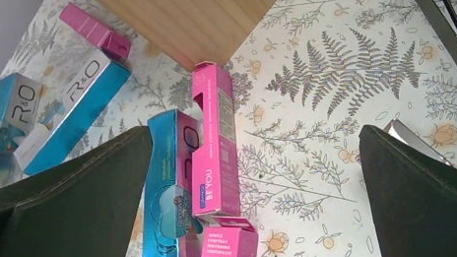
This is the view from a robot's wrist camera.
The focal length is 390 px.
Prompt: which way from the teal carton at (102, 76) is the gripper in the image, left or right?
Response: right

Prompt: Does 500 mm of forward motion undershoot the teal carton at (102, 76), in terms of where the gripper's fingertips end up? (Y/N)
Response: N

